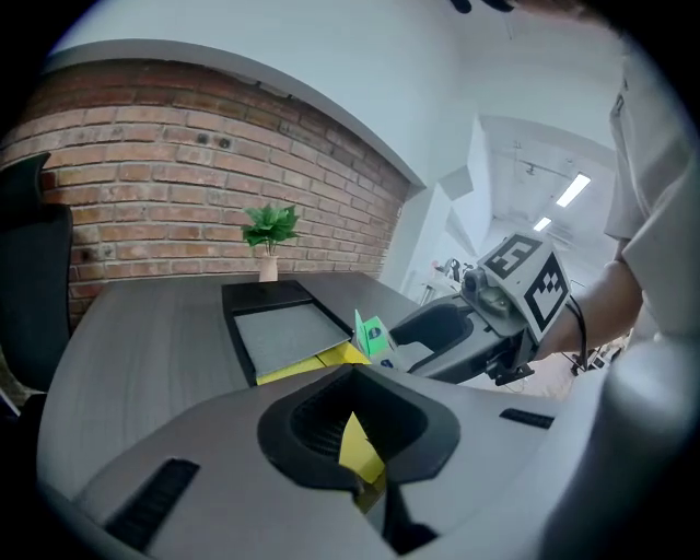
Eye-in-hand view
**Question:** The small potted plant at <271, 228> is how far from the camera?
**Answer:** It's roughly 35.1 centimeters from the lens.

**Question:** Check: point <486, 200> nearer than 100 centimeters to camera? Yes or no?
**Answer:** no

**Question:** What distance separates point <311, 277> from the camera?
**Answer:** Looks like 75.0 centimeters.

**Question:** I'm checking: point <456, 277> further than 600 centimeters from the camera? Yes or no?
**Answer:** no

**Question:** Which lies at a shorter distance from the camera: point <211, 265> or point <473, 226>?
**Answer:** Point <211, 265> is the nearer one.

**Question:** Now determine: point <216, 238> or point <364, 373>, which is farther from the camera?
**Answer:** Point <216, 238> is farther.

